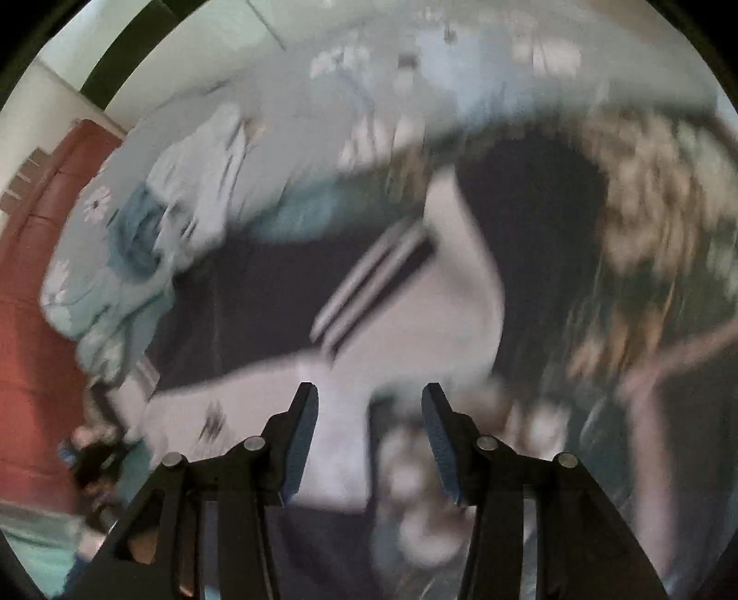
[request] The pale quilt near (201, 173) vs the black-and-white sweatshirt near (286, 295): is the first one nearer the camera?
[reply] No.
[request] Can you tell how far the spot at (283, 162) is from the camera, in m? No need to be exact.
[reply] About 0.36 m.
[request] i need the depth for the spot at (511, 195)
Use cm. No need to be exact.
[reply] About 24 cm.
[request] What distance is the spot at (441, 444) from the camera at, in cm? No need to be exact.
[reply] About 9 cm.
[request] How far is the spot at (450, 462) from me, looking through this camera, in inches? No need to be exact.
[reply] About 3 in.
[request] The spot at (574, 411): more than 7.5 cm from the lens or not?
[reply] Yes.
